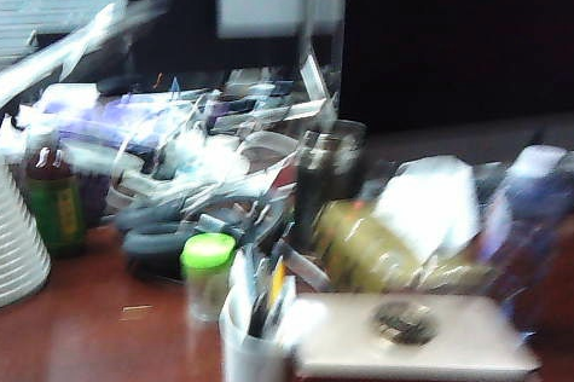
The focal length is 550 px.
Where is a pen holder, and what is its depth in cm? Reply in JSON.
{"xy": [255, 374], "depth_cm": 38.3}
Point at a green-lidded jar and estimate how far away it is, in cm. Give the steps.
Location: (207, 256)
Opposite edges: (196, 318), (211, 233)
Size in pixels = sqrt((211 - 196)^2 + (318 - 233)^2) = 86 px
True size: about 8.9 cm
Distance = focal length * true size / size in pixels = 550 * 8.9 / 86 = 56.9 cm
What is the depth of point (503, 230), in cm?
47.9
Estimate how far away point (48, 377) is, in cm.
49.9
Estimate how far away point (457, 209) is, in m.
0.50
